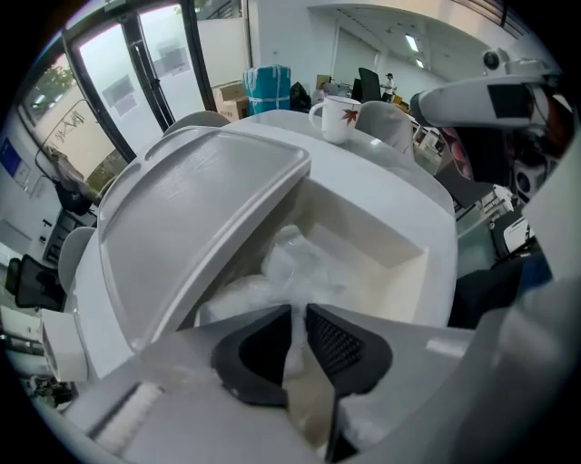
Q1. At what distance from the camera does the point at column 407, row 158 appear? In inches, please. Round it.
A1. 11 inches

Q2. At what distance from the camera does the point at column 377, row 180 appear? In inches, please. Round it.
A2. 8 inches

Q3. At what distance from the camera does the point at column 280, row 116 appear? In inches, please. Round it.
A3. 14 inches

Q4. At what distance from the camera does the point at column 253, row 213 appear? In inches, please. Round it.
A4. 3 inches

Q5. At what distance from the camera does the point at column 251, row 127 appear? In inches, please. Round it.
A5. 12 inches

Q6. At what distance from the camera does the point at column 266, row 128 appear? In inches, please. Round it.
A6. 12 inches

